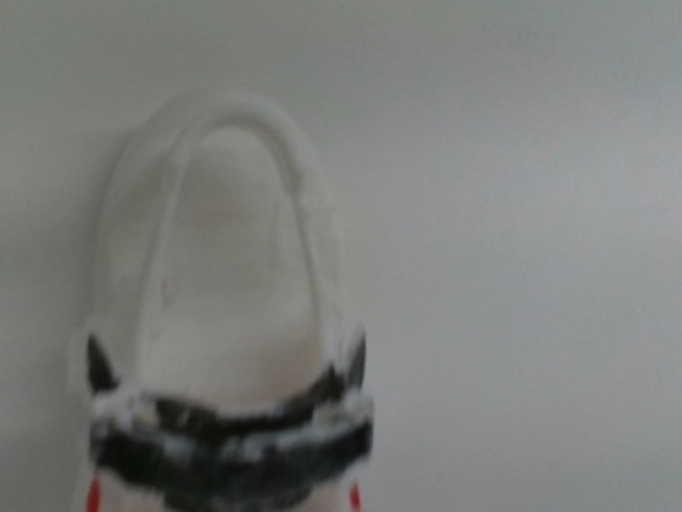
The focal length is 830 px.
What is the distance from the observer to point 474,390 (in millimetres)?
184

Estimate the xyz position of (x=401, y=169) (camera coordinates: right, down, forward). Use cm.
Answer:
(1.3, -1.8, 17.9)

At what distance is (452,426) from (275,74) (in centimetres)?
8.5

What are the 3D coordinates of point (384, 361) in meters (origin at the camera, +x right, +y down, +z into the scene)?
(0.010, 0.023, 0.181)

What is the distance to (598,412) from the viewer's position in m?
0.19

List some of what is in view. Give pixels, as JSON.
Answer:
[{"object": "shoe", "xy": [223, 410]}]

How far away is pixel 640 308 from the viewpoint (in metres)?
0.19

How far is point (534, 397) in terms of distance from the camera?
18.7 cm

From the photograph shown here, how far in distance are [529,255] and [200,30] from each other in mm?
85

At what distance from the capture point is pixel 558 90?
0.18m

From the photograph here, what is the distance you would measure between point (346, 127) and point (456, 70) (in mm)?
27

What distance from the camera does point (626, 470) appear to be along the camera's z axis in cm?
19.2

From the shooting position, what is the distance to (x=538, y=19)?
18.4cm

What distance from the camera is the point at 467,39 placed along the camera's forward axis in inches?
7.11

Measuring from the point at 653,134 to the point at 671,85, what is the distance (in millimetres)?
12
